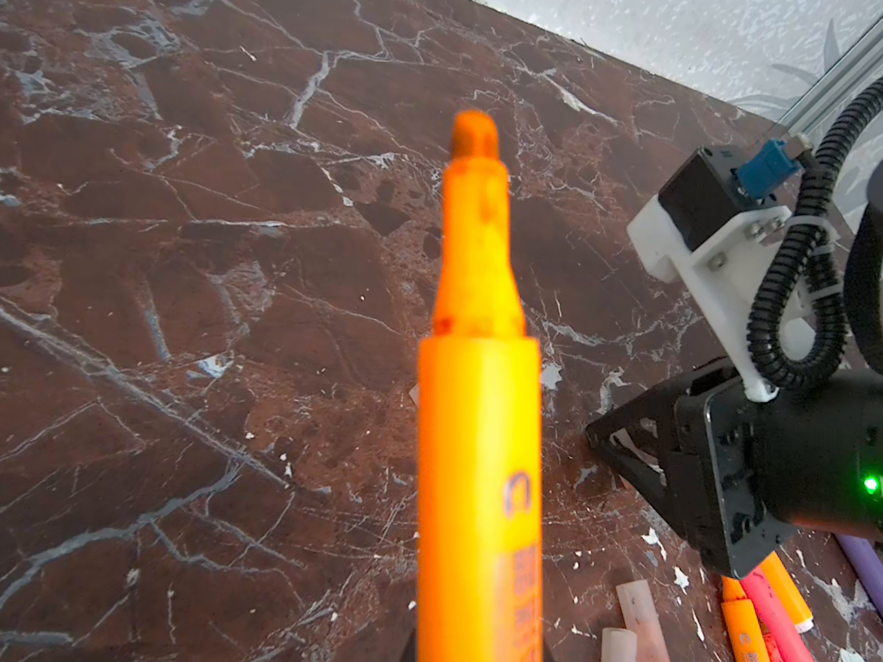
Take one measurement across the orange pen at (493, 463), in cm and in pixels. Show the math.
True span ≈ 1.5 cm
Edges: (419, 463), (539, 463)
Apparent span = 539 - 419 = 120 px
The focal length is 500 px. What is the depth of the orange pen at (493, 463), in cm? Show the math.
Depth = focal length × true span / apparent span = 500 × 1.5 / 120 = 6.2 cm
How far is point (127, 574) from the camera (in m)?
0.166
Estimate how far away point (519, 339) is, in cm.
6.3
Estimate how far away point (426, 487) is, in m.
0.062
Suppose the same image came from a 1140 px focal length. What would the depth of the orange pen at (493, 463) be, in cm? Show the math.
Depth = focal length × true span / apparent span = 1140 × 1.5 / 120 = 14.2 cm
